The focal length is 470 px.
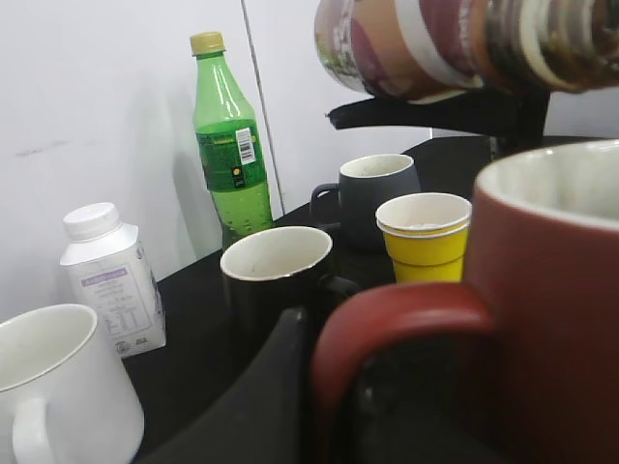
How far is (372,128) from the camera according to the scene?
76.2 cm

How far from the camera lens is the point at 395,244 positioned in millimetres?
359

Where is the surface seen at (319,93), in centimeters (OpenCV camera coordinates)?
(1.3, -17.0, 66.4)

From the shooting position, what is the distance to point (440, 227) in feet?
1.101

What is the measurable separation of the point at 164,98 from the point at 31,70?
124 mm

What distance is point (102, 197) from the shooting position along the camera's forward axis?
463 millimetres

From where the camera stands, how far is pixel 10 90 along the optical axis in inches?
15.71

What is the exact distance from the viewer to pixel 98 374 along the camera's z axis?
0.872ft

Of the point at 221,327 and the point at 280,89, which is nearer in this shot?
the point at 221,327

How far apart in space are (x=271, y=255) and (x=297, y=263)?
2.2cm

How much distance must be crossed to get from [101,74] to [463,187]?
1.434 ft

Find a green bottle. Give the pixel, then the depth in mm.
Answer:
(226, 144), 444 mm

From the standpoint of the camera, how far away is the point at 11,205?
409 mm

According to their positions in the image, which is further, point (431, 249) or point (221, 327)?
point (221, 327)

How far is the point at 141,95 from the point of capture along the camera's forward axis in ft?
1.575

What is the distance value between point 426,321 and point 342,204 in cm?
42.6

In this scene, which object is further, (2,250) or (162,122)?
(162,122)

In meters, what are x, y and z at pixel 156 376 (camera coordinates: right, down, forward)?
(-0.114, 0.119, 0.355)
